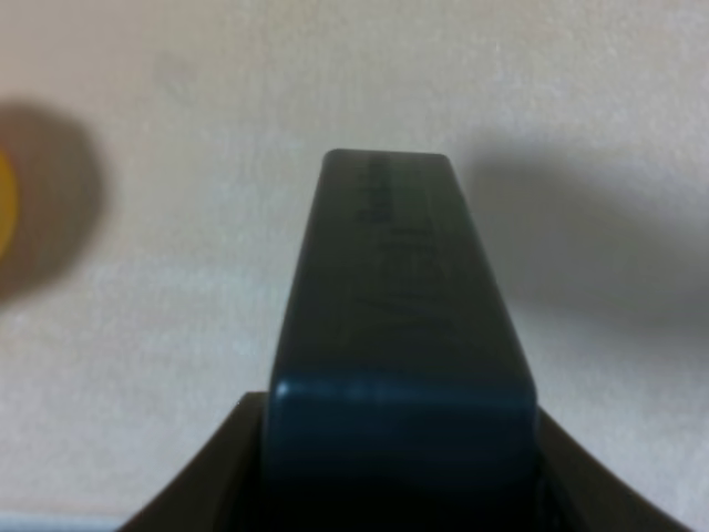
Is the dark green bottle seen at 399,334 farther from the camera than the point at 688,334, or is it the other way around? point at 688,334
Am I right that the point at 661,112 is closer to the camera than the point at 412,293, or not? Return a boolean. false
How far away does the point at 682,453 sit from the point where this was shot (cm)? 29.0
